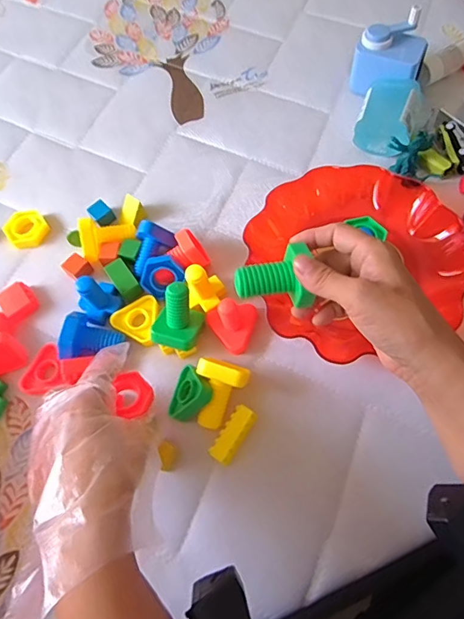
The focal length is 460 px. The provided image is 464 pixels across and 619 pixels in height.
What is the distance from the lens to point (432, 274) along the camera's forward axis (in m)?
0.432

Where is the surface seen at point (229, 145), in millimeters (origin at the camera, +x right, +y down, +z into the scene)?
(-2, -198, 533)

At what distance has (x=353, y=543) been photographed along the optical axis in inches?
14.85

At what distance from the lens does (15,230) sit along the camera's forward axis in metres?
0.502

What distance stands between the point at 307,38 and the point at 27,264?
46.3 cm

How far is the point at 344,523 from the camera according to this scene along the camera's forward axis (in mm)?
382

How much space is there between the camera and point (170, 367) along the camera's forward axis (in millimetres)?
448

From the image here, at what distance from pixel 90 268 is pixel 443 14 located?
0.581 metres

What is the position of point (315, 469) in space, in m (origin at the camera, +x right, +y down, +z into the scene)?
(0.071, 0.131, 0.397)

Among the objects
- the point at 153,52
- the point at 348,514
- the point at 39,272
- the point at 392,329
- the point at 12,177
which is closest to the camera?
the point at 392,329

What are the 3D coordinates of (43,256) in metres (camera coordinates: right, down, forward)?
(-0.200, -0.060, 0.500)

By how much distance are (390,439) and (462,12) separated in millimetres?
597

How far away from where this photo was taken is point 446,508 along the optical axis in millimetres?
264

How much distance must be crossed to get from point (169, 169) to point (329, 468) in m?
0.359

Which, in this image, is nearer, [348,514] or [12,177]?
[348,514]

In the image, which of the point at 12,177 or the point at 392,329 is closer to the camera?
the point at 392,329

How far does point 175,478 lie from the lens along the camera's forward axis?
0.403 meters

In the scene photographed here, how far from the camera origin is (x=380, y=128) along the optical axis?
1.597 feet

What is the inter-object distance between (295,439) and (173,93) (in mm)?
442

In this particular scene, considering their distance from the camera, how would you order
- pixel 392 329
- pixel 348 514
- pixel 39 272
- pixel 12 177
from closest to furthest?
pixel 392 329
pixel 348 514
pixel 39 272
pixel 12 177

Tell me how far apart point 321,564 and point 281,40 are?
602mm

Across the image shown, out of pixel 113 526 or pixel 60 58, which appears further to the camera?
pixel 60 58

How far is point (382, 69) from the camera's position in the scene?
19.51 inches
